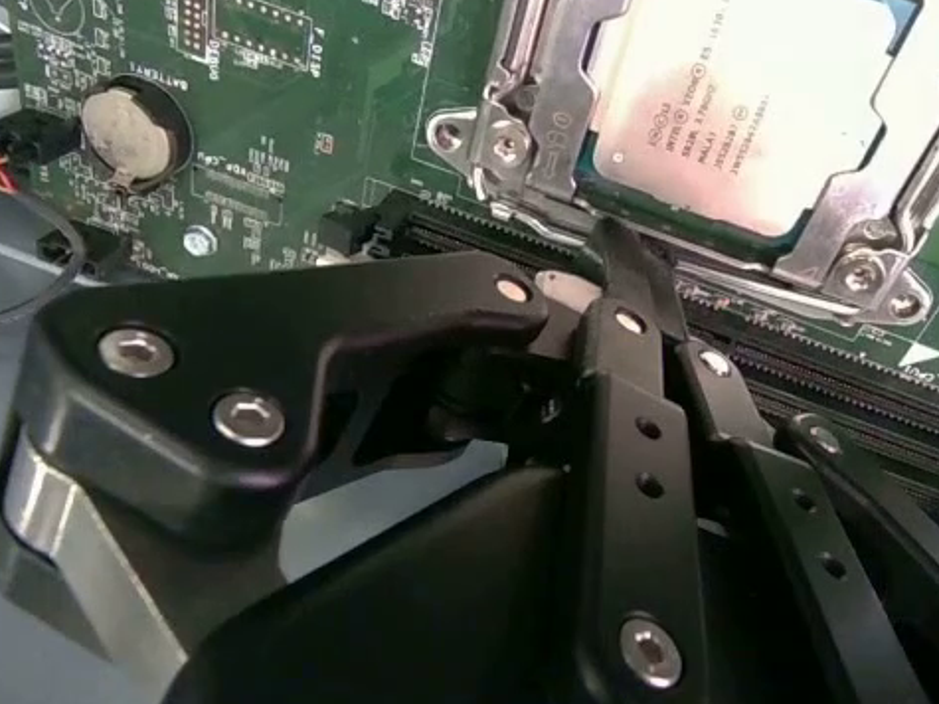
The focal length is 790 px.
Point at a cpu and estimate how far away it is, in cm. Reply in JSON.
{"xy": [760, 86], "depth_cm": 12.9}
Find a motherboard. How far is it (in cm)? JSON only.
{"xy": [277, 60], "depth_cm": 15.4}
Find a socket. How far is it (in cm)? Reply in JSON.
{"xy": [534, 38], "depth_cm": 13.5}
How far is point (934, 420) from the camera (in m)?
0.16
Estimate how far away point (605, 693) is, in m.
0.06
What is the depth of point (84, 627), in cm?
7.7
